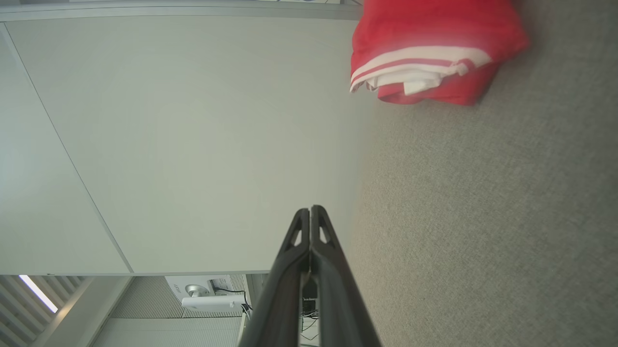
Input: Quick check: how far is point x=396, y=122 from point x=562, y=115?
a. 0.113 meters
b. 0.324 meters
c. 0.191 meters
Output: c
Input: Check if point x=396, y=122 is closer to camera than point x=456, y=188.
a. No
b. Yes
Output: a
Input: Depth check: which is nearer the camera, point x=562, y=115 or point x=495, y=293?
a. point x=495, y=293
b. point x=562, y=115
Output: b
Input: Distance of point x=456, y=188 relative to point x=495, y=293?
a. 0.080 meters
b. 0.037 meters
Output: a
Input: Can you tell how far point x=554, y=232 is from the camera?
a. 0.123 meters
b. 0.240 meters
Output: a
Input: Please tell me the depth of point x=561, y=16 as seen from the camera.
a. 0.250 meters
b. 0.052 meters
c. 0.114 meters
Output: c
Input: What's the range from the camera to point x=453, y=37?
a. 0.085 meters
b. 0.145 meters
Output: b
